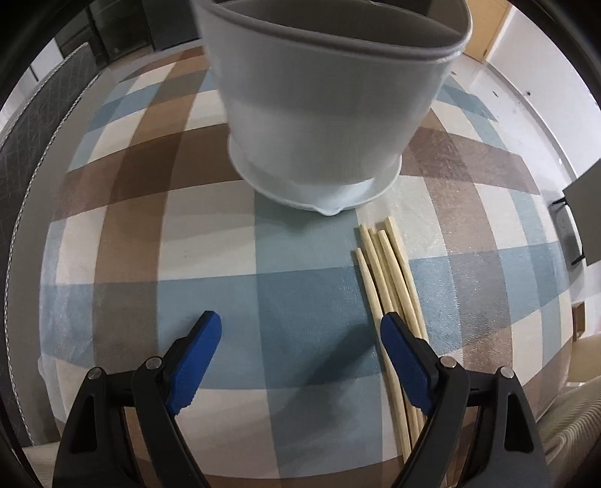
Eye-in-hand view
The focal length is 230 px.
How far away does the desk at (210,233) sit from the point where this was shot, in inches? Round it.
About 5 inches
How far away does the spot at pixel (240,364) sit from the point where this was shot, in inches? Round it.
About 4 inches
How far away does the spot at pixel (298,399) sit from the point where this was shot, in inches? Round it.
About 4 inches
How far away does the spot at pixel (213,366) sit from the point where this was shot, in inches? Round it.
About 4 inches
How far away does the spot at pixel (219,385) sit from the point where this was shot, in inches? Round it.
About 4 inches
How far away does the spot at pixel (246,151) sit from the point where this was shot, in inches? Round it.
About 4 inches
